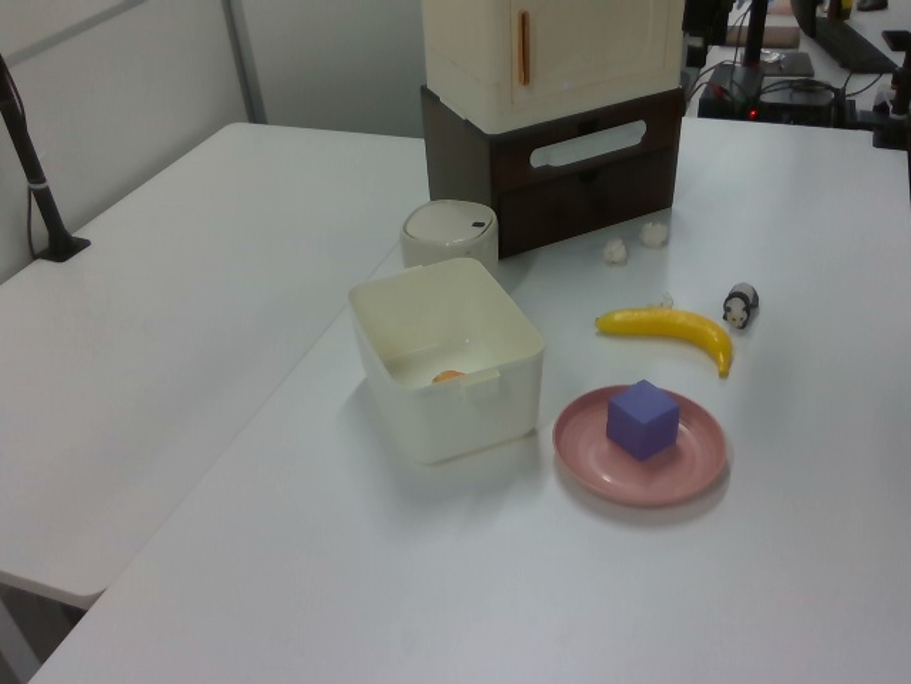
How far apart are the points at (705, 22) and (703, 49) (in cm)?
4.3
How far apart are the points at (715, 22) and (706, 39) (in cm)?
9.4
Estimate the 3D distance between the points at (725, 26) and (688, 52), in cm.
9.5
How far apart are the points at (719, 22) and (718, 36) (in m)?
0.017
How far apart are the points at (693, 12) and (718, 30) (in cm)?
9.8
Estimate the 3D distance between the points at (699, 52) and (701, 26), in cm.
3.7
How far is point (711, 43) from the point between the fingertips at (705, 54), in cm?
4.4
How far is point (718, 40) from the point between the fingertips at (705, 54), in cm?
4.4
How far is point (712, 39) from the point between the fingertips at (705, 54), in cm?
4.4
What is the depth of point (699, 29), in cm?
95.2
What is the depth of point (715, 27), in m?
1.056
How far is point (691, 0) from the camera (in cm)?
94.3
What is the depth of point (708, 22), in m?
0.965
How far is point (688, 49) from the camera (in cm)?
99.3
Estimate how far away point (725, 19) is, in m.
1.045
